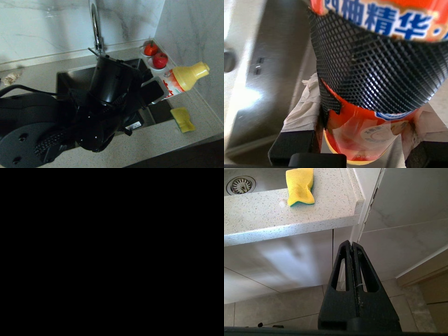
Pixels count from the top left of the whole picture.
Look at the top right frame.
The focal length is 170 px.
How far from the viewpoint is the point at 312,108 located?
10.0 centimetres

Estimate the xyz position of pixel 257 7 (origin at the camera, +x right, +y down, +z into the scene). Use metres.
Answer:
(-0.194, -0.189, 0.414)

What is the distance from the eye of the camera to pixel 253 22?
41.3 centimetres

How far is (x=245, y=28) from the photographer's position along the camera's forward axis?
41.8 cm

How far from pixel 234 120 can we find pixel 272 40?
235 mm

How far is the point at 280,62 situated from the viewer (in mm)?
499

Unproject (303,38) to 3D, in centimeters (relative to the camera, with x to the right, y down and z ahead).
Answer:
(-10.5, -14.9, 54.7)

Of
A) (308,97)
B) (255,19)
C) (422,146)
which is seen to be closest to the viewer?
(422,146)

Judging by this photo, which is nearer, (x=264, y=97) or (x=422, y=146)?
(x=422, y=146)

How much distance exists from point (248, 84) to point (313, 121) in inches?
16.18

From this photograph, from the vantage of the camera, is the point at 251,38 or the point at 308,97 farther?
the point at 251,38

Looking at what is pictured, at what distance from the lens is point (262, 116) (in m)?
0.506

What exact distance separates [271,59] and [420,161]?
465 millimetres

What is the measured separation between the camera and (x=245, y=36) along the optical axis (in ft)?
1.365

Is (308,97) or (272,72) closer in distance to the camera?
(308,97)

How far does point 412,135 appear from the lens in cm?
9.1

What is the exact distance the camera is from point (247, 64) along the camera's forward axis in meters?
0.423

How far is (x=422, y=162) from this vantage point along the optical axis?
0.254 ft

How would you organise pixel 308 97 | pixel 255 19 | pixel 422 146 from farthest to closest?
pixel 255 19, pixel 308 97, pixel 422 146

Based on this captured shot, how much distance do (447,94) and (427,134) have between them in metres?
0.184

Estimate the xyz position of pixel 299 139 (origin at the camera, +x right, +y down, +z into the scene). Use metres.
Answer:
(-0.018, 0.028, 0.082)

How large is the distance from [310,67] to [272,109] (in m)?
0.183

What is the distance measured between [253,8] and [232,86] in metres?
0.202
